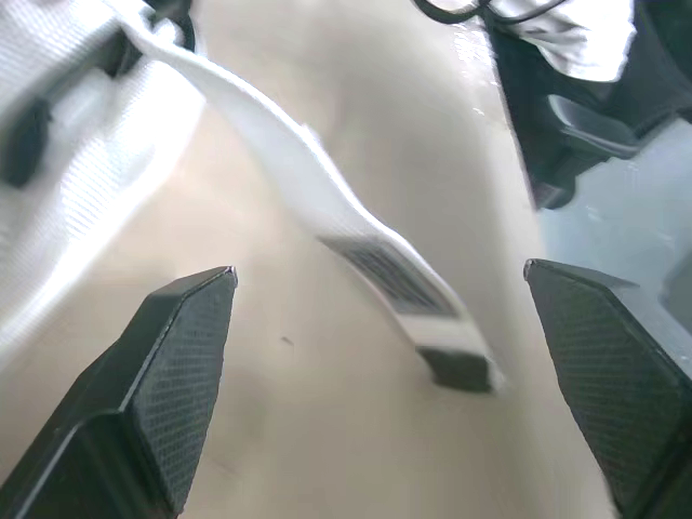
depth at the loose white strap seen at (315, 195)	10.4 centimetres
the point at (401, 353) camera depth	16.0 centimetres
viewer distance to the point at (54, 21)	9.4 centimetres
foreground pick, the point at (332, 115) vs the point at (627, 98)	The point at (332, 115)
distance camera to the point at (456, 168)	24.4 centimetres
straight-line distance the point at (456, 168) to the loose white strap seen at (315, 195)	16.0 centimetres
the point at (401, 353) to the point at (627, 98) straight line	93.8 centimetres
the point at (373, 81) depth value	25.4 centimetres
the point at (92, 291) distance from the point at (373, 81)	19.3 centimetres
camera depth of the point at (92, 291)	13.4 centimetres
